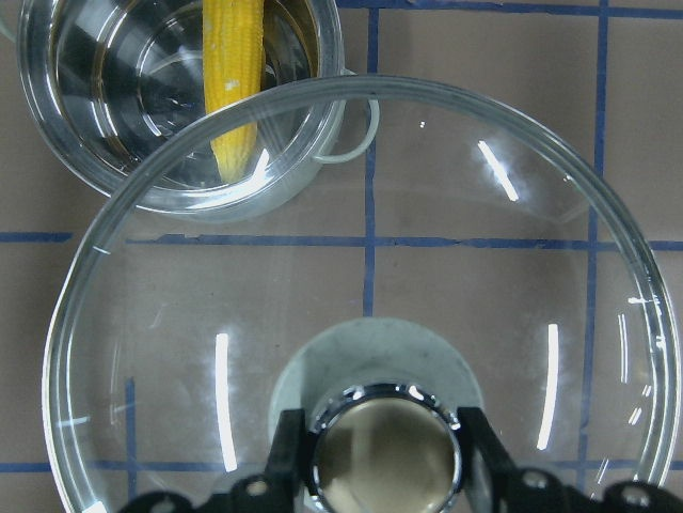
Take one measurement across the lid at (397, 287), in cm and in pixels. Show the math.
Real size ≈ 23.4 cm
Edge pixels: (60, 299), (661, 279)
Size in the image = √((661 - 60)² + (299 - 279)²) = 601 px
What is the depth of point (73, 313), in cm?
19.1
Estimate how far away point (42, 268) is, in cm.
49.9
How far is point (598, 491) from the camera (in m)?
0.525
